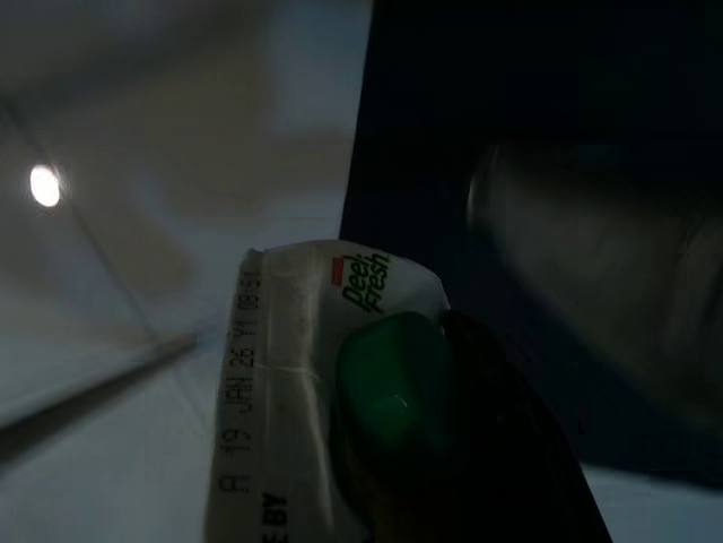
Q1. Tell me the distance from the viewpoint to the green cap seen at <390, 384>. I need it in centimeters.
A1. Roughly 7.4 cm from the viewpoint.

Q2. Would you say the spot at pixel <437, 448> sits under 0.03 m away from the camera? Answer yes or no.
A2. no

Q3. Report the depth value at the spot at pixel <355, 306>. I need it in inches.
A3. Estimated at 3.7 in.

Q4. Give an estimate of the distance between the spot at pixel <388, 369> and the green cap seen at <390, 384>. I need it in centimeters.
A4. About 0.3 cm.

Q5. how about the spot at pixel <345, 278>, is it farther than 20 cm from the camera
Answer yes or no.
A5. no

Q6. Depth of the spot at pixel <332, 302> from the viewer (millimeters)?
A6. It's roughly 94 mm from the lens.

